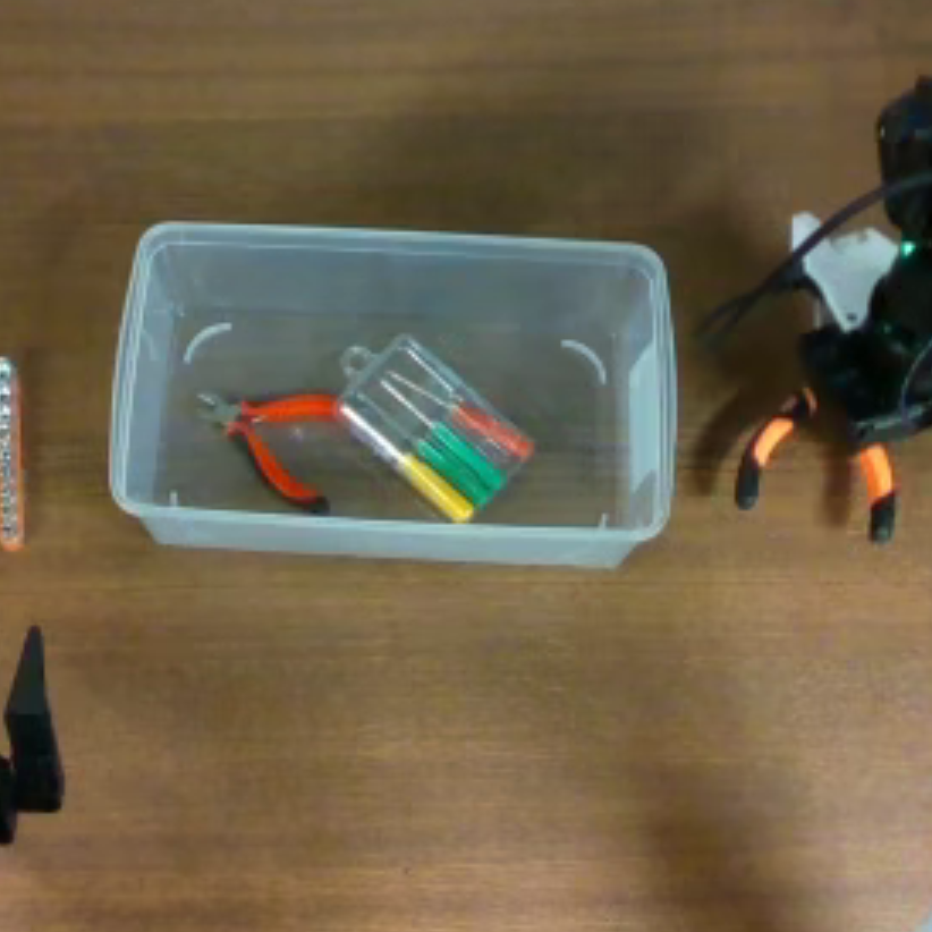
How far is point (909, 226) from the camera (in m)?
0.740
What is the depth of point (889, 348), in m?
0.824
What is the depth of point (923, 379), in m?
0.829
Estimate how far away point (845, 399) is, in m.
0.848
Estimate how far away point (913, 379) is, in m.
0.831
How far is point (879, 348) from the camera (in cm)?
83.2
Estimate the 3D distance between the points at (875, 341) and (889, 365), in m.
0.015
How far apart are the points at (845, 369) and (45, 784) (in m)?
0.478
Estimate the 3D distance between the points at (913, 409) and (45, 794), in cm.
49.8
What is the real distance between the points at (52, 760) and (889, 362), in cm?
47.8
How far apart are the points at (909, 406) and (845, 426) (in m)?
0.037
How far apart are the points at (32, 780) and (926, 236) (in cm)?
50.3
